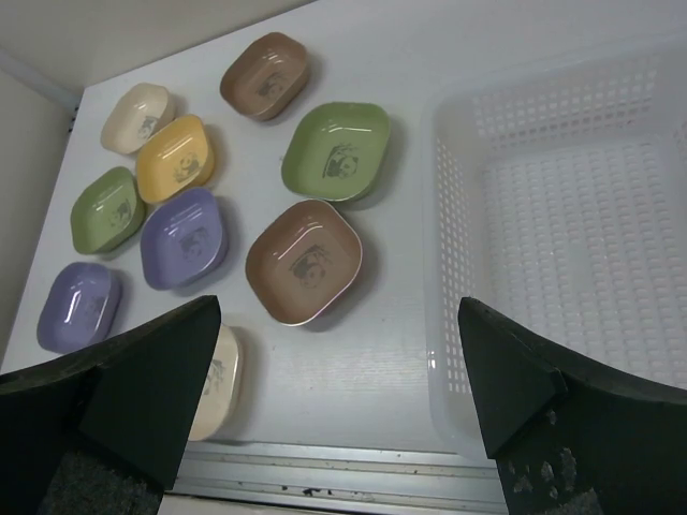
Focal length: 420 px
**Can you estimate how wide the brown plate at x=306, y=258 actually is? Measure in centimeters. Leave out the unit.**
14.3

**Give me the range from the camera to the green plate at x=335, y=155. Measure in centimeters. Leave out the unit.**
58.6

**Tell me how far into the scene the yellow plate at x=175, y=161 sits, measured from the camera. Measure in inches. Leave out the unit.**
28.2

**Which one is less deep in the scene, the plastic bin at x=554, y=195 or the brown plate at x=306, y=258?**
plastic bin

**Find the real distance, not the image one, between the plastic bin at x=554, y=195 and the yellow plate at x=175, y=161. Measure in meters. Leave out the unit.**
0.591

